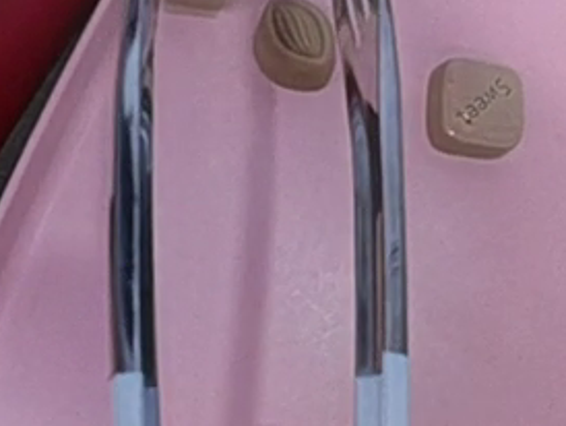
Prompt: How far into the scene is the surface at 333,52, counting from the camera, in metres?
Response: 0.181 m.

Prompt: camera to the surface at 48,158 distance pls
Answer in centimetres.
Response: 17.5 cm.

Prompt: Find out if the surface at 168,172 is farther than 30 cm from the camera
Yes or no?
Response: No.

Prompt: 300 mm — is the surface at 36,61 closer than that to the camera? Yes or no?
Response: Yes.

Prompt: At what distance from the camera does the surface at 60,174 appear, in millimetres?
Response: 178 mm.

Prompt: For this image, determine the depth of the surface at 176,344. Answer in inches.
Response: 6.9 in.

